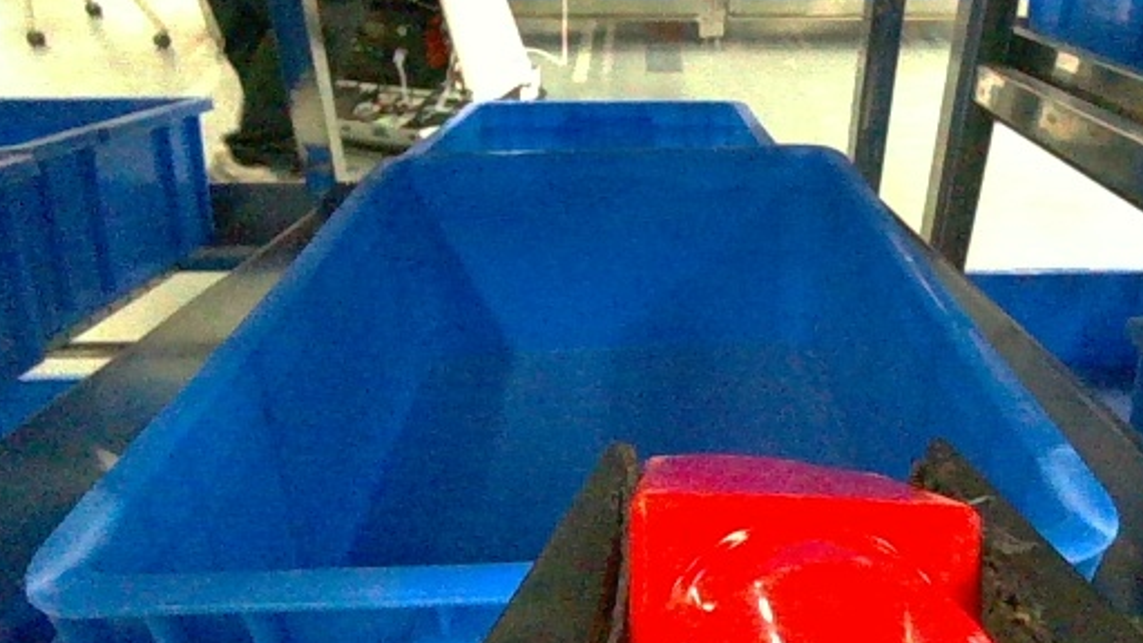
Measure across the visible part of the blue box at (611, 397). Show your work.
True size ≈ 35.9 cm
Endpoints: (37, 557), (953, 302)
Size in the image = √((953 - 37)² + (557 - 302)²) = 951 px
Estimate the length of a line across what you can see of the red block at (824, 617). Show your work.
True size ≈ 2.6 cm
Endpoints: (630, 617), (976, 617)
Size in the image = 976 - 630 = 346 px
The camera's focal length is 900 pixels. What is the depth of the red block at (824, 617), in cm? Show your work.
Depth = focal length × true size / size in the image = 900 × 2.6 / 346 = 6.8 cm
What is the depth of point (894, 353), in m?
0.476
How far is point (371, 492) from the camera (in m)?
0.519
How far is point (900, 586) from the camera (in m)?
0.066
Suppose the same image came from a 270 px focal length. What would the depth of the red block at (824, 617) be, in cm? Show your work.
Depth = focal length × true size / size in the image = 270 × 2.6 / 346 = 2.0 cm
